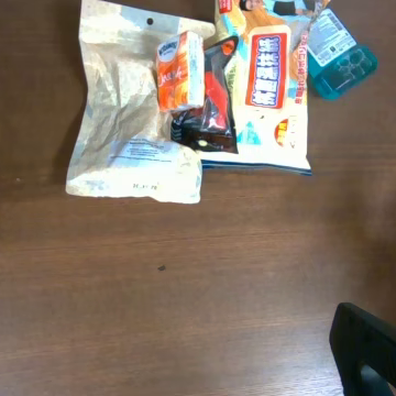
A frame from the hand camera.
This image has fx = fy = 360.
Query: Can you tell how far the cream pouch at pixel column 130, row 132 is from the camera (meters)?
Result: The camera is 0.39 m from the cream pouch at pixel column 130, row 132.
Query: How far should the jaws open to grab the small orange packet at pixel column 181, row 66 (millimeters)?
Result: It's about 52 mm across.
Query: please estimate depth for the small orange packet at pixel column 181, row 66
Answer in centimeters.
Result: 37 cm or so.
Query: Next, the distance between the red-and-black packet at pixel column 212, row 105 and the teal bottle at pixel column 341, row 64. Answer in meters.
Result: ~0.17 m
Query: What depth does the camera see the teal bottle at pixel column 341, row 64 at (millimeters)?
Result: Around 422 mm.
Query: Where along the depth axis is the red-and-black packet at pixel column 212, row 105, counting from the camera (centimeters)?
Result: 39 cm, roughly.
